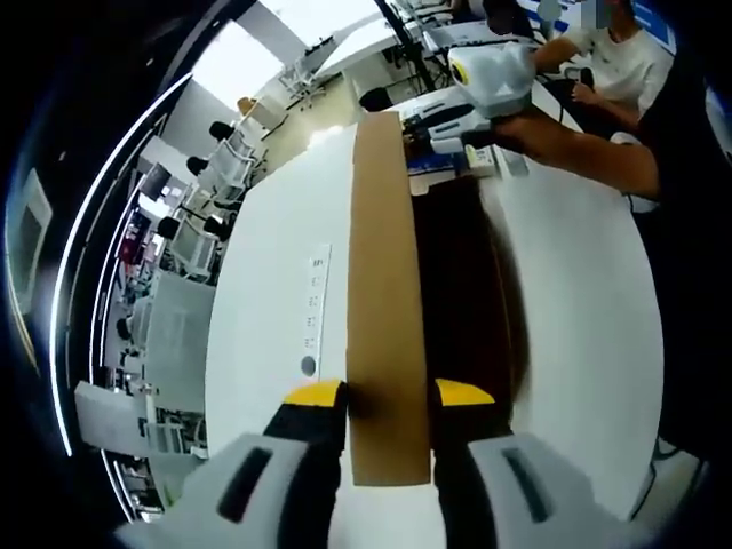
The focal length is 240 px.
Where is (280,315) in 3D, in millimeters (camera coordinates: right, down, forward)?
(-233, 87, 514)

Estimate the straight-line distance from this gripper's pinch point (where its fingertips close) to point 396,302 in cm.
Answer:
3.9

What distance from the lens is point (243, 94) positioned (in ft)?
9.788

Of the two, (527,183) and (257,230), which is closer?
(527,183)

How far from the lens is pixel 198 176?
199.0cm

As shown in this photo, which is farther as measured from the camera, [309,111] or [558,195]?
[309,111]

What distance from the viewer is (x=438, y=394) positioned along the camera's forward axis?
0.098 m

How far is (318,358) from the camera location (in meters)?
0.419

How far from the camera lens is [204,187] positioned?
2.142 meters

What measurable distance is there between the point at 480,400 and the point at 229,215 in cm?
369.3

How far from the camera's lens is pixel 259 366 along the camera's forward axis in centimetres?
50.1

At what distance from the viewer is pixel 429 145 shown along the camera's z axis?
21.7 cm

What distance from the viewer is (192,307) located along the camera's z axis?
733 mm

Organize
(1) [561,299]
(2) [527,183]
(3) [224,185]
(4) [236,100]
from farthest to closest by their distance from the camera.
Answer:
1. (4) [236,100]
2. (3) [224,185]
3. (2) [527,183]
4. (1) [561,299]

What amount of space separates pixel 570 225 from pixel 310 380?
515 mm

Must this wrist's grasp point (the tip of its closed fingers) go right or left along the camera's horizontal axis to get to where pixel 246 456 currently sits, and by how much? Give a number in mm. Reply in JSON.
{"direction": "left", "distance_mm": 37}

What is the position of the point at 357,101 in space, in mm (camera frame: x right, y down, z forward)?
(-193, -1354, 1490)

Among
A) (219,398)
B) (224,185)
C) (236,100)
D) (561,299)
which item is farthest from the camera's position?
(236,100)

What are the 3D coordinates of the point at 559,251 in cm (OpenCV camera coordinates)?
(25.2, -3.7, 27.4)

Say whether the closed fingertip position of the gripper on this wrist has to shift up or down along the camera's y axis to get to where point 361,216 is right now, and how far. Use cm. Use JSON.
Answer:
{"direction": "up", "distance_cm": 8.7}

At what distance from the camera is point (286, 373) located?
0.448 metres

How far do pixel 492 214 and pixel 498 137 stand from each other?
0.538 feet

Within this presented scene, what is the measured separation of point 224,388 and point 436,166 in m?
0.788

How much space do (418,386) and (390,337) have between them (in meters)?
0.029

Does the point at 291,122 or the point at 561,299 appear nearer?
the point at 561,299

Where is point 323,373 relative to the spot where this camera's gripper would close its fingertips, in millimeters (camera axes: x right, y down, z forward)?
(-105, 123, 278)

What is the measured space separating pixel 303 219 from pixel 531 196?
1.722 feet
